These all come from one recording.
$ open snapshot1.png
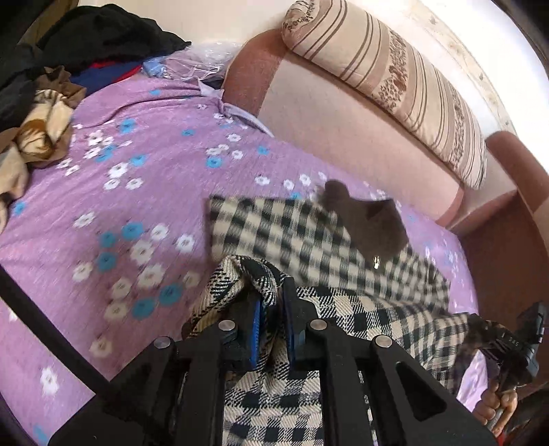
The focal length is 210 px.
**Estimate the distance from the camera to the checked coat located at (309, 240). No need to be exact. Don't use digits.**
ten inches

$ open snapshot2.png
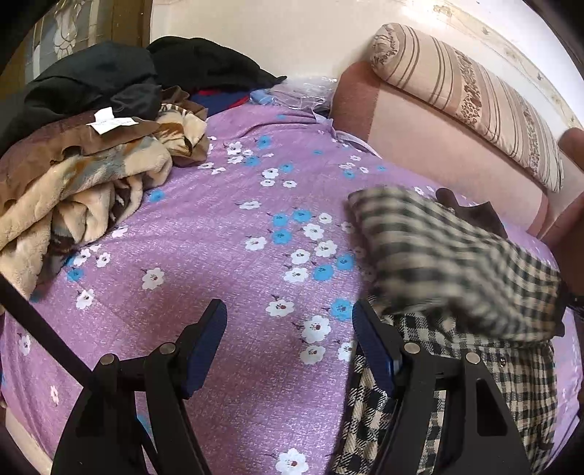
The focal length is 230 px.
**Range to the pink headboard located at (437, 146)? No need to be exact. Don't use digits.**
seventeen inches

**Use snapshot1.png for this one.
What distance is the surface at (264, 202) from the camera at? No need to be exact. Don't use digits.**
ten inches

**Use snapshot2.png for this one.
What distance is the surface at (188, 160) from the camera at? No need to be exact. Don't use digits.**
twelve inches

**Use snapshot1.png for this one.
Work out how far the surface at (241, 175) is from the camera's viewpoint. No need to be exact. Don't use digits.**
twelve inches

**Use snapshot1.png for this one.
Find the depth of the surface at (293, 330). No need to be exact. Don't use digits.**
three inches

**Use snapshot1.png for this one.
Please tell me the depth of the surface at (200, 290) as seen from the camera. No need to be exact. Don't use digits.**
seven inches

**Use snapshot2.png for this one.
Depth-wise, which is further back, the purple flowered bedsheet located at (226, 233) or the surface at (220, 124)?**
the surface at (220, 124)

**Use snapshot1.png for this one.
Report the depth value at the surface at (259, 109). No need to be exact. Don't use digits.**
sixteen inches

